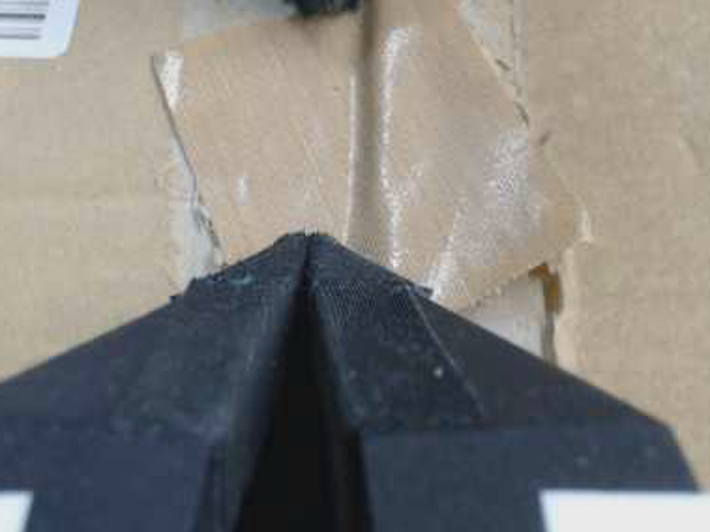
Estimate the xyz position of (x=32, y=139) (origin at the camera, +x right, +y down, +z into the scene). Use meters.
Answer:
(-0.040, -0.016, 0.146)

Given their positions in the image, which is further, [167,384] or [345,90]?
[345,90]

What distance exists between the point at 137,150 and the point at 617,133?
0.189 ft

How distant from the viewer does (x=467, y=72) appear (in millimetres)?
147

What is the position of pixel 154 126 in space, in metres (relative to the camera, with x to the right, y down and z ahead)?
(-0.025, -0.017, 0.146)

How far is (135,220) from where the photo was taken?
0.140 m

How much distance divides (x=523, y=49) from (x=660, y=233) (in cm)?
3.0

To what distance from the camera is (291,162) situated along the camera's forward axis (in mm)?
143

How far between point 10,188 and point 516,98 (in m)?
0.062

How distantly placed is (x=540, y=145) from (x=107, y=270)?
0.053m

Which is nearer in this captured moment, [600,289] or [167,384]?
[167,384]

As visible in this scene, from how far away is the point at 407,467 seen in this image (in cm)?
7.0

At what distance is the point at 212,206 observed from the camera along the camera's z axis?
0.140 meters

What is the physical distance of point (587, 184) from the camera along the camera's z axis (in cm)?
13.9

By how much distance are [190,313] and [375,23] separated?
59 mm

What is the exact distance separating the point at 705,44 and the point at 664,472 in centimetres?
9.0

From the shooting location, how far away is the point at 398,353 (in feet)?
0.309

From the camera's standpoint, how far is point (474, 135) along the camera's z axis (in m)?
0.142

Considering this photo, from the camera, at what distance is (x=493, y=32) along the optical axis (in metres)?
0.150

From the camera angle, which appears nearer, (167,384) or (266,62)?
(167,384)

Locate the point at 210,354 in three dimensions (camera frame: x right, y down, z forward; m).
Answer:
(-0.011, 0.007, 0.093)
